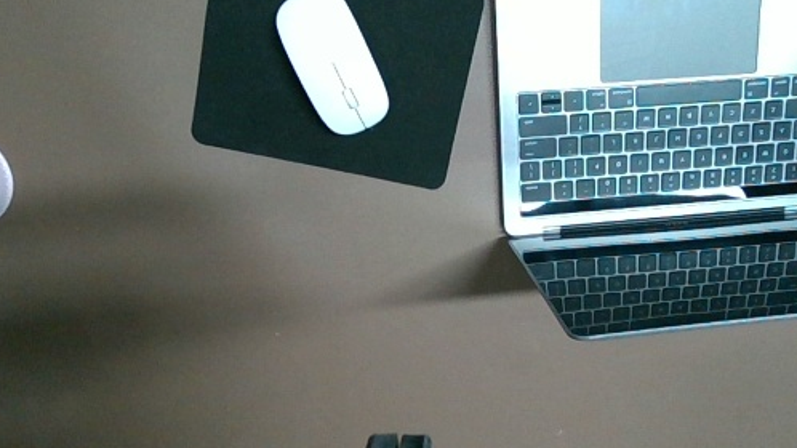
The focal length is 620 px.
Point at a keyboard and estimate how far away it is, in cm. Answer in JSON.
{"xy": [725, 133], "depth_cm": 52.4}
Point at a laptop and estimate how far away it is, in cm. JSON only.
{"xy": [676, 93], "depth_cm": 51.0}
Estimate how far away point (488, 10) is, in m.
0.487
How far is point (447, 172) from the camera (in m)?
0.517
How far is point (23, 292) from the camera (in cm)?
50.8
